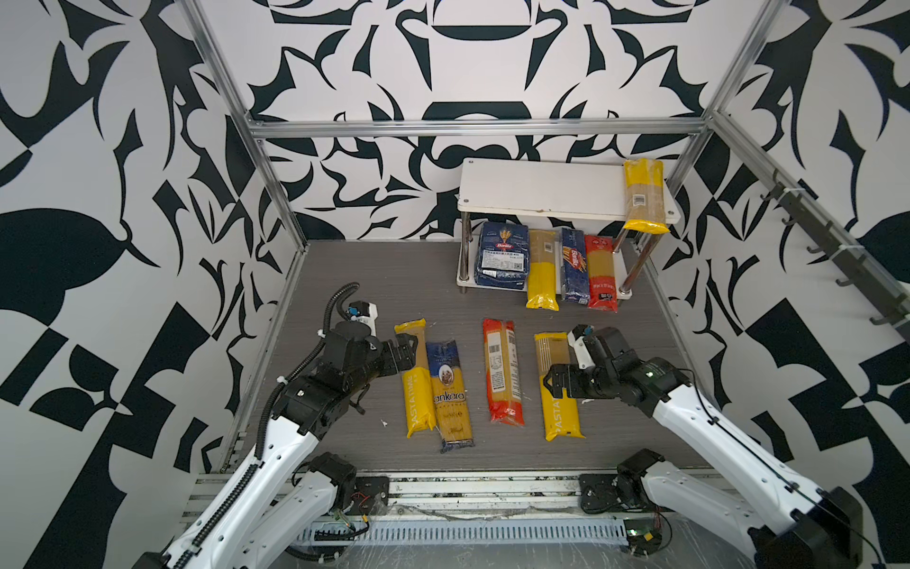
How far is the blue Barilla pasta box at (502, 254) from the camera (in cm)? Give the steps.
True span ≈ 14.6 cm
Opposite edges: (476, 253), (528, 256)
Span in pixels = √((528 - 476)² + (256 - 253)²) = 52 px
Focal length ≈ 360 px
Depth = focal length · true span / span in pixels = 360 · 14.6 / 52 = 101.1 cm
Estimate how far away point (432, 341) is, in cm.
98.5
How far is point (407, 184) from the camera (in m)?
1.116
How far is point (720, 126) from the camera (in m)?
0.883
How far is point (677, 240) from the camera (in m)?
1.089
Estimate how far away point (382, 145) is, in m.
1.010
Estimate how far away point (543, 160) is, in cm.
105.9
